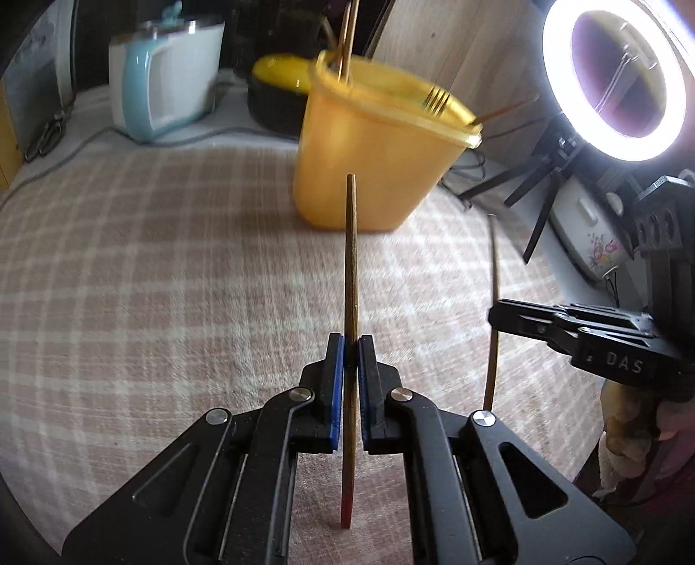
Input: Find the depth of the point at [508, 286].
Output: 313 millimeters.
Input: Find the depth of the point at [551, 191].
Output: 296 millimeters.
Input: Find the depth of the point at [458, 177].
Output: 424 millimeters.
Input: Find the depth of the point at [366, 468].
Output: 155 millimeters.
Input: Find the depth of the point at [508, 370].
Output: 241 millimeters.
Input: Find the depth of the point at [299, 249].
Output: 234 millimeters.
